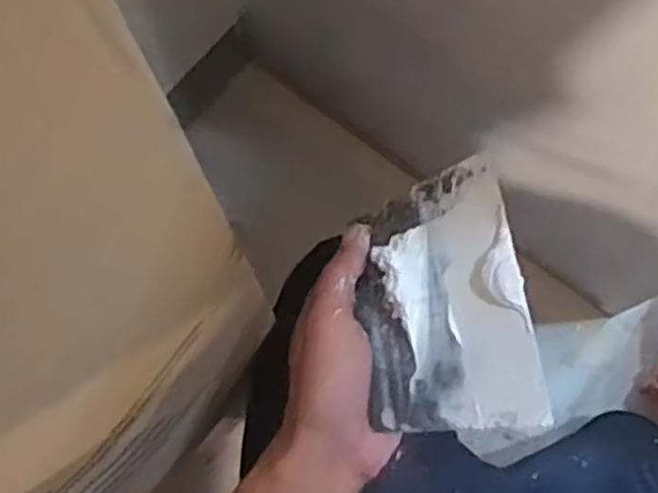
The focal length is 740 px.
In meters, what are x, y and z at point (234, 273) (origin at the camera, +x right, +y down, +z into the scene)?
(-0.055, 0.016, 0.429)

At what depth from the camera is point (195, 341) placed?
0.440m

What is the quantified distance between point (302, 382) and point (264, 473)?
0.163 feet

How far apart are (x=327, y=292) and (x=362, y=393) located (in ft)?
0.178

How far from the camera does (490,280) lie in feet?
1.176

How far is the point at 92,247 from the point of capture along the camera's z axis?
239mm

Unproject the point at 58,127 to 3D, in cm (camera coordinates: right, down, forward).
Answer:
(-7.7, -3.4, 20.8)

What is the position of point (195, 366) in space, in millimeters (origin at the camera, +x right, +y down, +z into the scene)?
(-87, 77, 477)

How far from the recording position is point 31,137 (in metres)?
0.200

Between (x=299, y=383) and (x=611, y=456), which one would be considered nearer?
(x=299, y=383)

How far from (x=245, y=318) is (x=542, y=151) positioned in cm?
34.5

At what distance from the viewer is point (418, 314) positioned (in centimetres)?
38.1

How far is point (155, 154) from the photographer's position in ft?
0.820

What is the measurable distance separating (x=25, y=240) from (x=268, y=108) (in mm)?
812

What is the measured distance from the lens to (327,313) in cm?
37.2

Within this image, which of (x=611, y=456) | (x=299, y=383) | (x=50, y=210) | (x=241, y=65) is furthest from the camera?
(x=241, y=65)

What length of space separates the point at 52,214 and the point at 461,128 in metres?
0.607

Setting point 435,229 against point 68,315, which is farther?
point 435,229

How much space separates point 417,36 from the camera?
692 millimetres

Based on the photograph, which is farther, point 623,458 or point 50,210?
point 623,458

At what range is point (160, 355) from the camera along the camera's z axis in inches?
15.55

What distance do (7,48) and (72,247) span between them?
6.7 centimetres

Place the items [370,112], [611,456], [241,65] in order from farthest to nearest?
[241,65]
[370,112]
[611,456]
